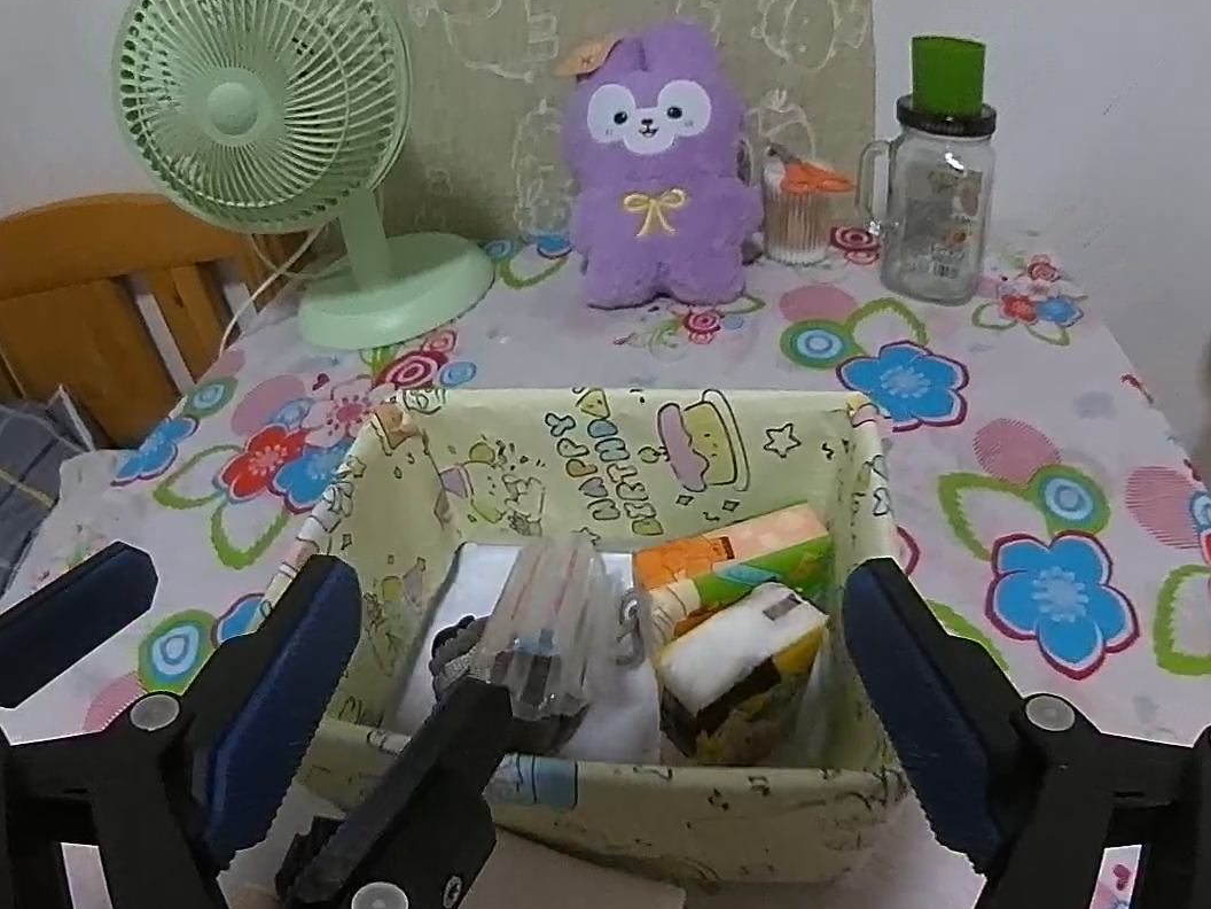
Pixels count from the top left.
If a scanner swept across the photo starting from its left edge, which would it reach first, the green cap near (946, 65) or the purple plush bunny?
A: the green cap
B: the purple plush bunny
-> B: the purple plush bunny
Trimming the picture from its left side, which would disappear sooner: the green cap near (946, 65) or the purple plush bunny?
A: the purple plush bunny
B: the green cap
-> A: the purple plush bunny
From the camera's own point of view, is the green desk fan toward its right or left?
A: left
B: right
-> A: left
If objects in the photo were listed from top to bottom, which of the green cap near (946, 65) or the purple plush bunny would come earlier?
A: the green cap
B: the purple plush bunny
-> A: the green cap
